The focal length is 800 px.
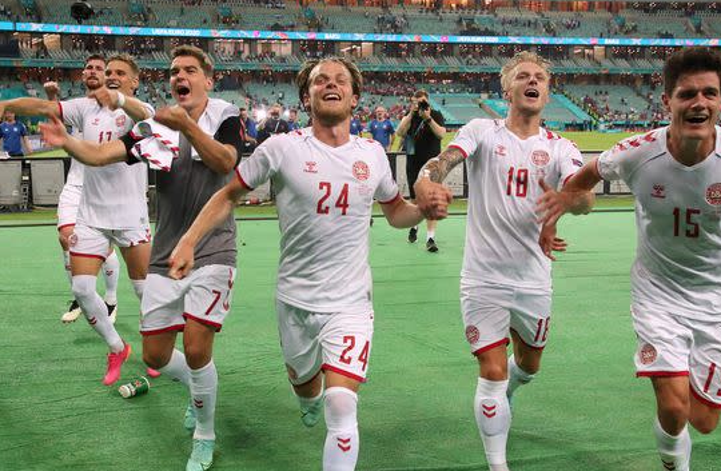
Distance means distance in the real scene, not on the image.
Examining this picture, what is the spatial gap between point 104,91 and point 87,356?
3.09 m

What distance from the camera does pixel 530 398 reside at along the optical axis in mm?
6022

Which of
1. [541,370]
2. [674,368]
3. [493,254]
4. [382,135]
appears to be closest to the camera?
[674,368]

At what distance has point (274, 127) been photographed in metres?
16.6

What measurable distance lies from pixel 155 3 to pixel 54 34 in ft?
35.8

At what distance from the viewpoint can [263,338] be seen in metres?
7.86

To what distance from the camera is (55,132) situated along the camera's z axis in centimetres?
428

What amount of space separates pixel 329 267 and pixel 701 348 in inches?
75.5

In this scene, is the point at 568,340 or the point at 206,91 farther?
the point at 568,340

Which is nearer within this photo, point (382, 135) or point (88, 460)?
point (88, 460)

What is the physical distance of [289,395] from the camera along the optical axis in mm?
6179

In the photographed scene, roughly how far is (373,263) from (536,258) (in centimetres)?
730

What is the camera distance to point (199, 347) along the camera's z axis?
4714mm

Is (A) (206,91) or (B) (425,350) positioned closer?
(A) (206,91)

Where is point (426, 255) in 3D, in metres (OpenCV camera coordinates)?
(1.04, 0.32, 12.63)

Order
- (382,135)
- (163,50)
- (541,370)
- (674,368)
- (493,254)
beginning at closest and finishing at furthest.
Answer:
(674,368) → (493,254) → (541,370) → (382,135) → (163,50)

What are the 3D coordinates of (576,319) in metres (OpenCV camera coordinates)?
(2.29, 0.90, 8.51)

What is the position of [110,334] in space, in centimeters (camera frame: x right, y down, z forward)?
(-203, 80, 646)

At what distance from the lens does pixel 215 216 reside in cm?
410

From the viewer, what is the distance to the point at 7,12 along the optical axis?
6739cm

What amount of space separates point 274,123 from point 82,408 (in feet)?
37.6

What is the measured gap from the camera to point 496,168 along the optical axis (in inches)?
186

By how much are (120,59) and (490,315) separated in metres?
3.67
